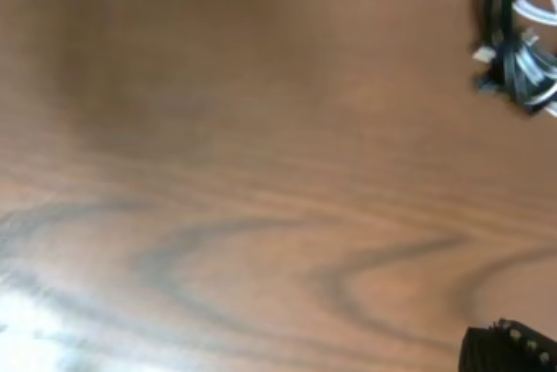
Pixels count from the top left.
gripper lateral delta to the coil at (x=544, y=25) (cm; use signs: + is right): 22.3
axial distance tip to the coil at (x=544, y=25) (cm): 29.7
